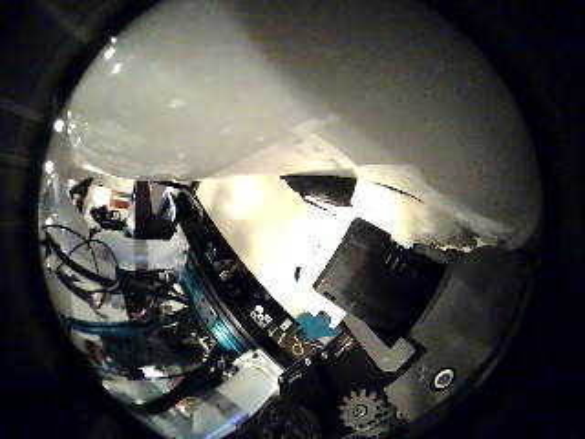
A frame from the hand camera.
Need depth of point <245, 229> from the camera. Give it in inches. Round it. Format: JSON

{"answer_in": 13}

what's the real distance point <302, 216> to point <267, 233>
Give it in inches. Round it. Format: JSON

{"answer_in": 4}

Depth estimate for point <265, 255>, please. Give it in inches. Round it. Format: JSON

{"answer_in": 12}

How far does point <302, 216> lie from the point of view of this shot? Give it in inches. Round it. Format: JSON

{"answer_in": 11}

